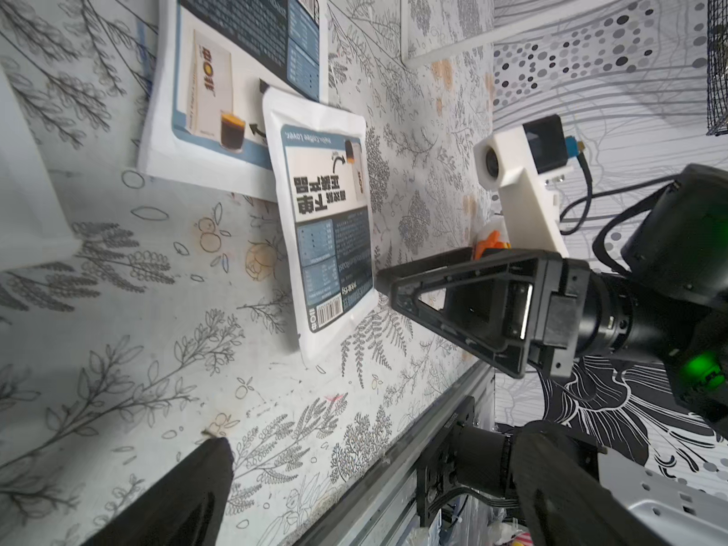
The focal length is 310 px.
How much distance lies between the point at (x=704, y=249) and the point at (x=18, y=337), point to point? Measure in cm. Answer in JSON.

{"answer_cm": 29.0}

How much distance lies between the point at (x=553, y=476) and the point at (x=260, y=439), point to point? Measure in cm. Answer in JSON.

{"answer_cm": 12.9}

How much distance lies between the point at (x=524, y=286) and the point at (x=584, y=244), point to point? Measure in cm. Answer in JSON.

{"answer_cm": 53.1}

From where this photo was taken, how far away is the point at (x=524, y=286)? Measure in cm. Answer in JSON.

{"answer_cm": 16.2}

distance from camera to the point at (x=704, y=249)? Measure in cm. Answer in JSON.

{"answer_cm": 16.4}

Give the depth of the point at (x=18, y=337) relative to the camera. Measure in cm. Answer in JSON.

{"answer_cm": 8.4}

Along the viewing direction, how far away is the point at (x=584, y=244)? Measure in cm. Answer in JSON.

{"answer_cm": 57.4}

the depth at the point at (x=260, y=439)? Measure in cm. Answer in JSON.

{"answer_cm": 15.2}

